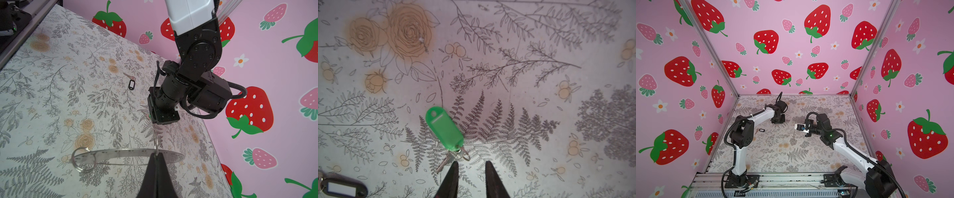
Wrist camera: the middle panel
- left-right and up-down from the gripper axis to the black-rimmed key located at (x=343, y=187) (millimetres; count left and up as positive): [+148, -51]
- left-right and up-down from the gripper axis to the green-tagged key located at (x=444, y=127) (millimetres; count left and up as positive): [+26, +19]
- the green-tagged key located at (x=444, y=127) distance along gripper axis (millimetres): 27
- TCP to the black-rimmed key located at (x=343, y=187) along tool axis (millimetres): 14
